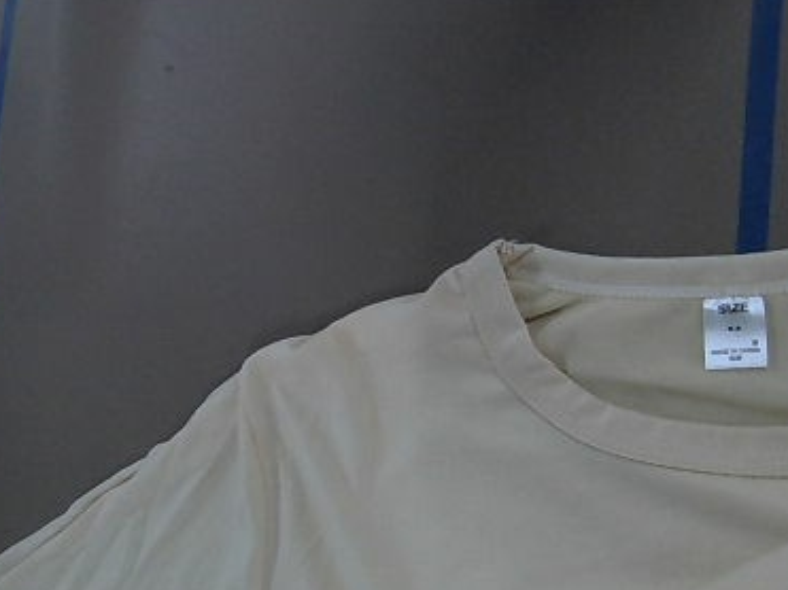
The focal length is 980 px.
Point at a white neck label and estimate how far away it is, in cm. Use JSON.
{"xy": [735, 330], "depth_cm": 34.9}
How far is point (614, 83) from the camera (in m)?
0.384
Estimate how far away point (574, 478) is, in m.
0.369
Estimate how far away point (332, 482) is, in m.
0.419
